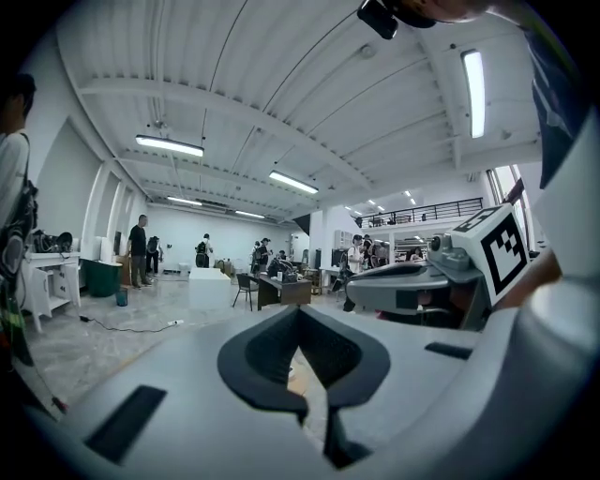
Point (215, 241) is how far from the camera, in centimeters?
approx. 473.4 cm
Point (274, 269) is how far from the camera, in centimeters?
approx. 195.9 cm
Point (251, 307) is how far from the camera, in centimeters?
approx. 248.1 cm
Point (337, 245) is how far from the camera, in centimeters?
approx. 511.3 cm
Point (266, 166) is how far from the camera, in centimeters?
approx. 282.4 cm
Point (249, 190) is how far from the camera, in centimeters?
approx. 402.5 cm
